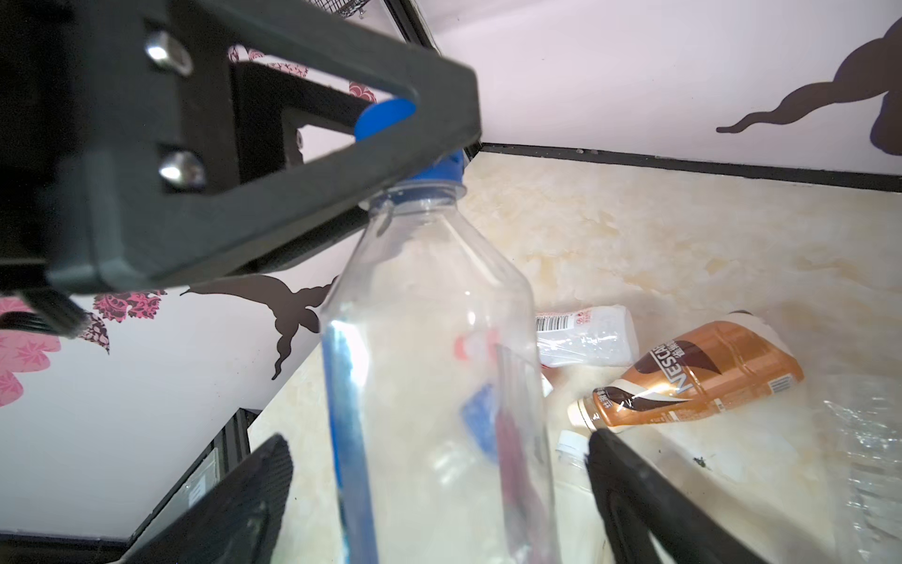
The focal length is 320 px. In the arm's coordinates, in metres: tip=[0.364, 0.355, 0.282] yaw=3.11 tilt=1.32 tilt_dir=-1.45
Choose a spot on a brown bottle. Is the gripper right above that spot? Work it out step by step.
Brown bottle: pixel (725, 365)
Spot straight below the gripper: (599, 555)
Error right in the picture ≈ 0.132 m
Error up in the picture ≈ 0.088 m
Picture right, in the arm's axes = (cos(yaw), sin(yaw)) = (cos(3.11), sin(3.11)) = (-1.000, 0.032)
Picture up, in the arm's axes = (-sin(yaw), cos(yaw)) = (-0.032, -1.000)
Move = error right × picture right + error up × picture up = 0.132 × (-1.000, 0.032) + 0.088 × (-0.032, -1.000) = (-0.135, -0.084) m
Goal = tip + move = (0.364, 0.355) + (-0.135, -0.084) = (0.229, 0.271) m
Distance to move = √((-0.135)² + (-0.084)²) = 0.159 m
Lined up (within 0.02 m)? 0.159 ≥ 0.02, so no
